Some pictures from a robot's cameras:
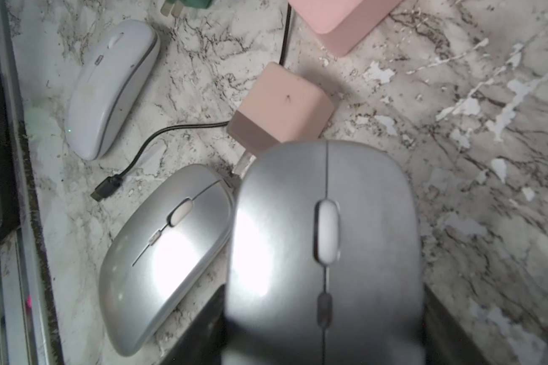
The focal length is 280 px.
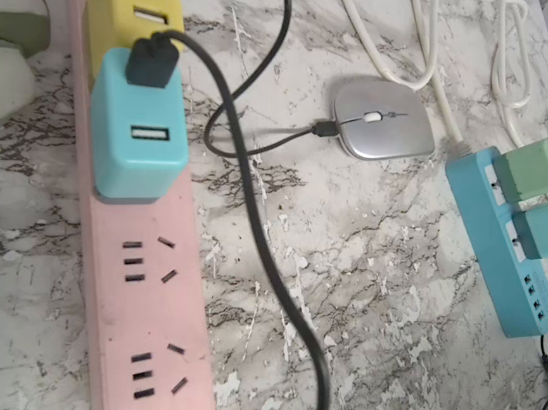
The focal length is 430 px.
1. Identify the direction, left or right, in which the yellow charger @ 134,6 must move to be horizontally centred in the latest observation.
Right
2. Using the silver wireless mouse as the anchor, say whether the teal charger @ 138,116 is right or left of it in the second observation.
Left
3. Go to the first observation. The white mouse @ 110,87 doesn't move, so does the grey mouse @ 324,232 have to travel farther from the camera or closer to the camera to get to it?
Farther
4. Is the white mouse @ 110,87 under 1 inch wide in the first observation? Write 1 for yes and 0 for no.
0
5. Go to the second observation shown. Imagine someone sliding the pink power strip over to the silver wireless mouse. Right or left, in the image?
Right
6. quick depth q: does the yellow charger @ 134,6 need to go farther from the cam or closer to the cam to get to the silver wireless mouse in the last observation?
Farther
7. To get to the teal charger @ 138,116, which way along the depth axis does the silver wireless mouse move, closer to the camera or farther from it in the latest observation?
Closer
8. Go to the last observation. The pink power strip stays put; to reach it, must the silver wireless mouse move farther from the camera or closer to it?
Closer
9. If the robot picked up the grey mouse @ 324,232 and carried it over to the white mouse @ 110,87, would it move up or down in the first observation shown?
Up
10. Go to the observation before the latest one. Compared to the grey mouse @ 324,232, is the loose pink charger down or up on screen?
Up
